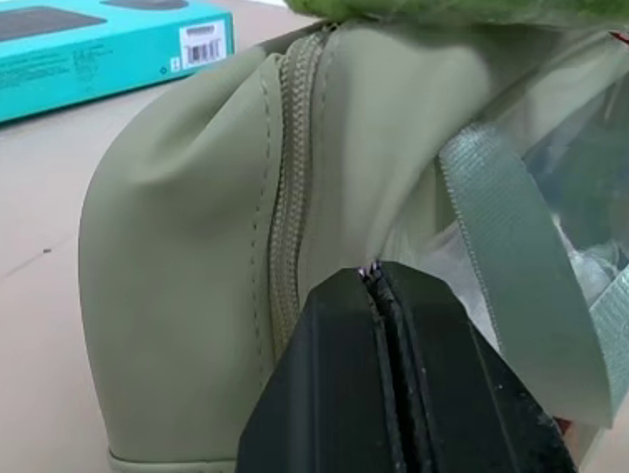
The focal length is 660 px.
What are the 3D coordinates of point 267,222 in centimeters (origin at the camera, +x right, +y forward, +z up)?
(-0.9, 12.7, 0.3)

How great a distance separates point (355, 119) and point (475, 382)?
65mm

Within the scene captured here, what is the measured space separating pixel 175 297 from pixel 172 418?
2.7cm

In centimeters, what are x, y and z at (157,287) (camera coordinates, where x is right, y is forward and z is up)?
(-3.1, 13.0, -1.0)

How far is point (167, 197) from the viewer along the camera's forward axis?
4.88 inches

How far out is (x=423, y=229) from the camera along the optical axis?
0.125 metres

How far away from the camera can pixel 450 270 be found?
129mm

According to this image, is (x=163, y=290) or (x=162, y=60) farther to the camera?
(x=162, y=60)

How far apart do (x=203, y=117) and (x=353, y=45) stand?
0.032 metres

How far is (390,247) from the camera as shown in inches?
4.47

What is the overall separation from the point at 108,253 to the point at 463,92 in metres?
0.074

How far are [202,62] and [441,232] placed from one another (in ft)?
1.530

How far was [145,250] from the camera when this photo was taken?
0.417 feet

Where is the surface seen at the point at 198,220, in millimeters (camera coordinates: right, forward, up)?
(-22, 126, 3)

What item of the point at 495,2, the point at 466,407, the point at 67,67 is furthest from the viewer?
the point at 67,67

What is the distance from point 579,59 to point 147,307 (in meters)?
0.111

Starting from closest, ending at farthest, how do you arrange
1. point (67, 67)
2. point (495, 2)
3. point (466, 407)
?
point (466, 407) → point (495, 2) → point (67, 67)

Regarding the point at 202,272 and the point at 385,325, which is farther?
the point at 202,272

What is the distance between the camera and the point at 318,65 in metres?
0.125

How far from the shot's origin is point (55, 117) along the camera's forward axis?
19.20 inches

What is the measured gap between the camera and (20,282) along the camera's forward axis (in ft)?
1.050

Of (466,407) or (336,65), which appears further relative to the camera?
(336,65)

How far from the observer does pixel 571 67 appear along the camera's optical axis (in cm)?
15.0
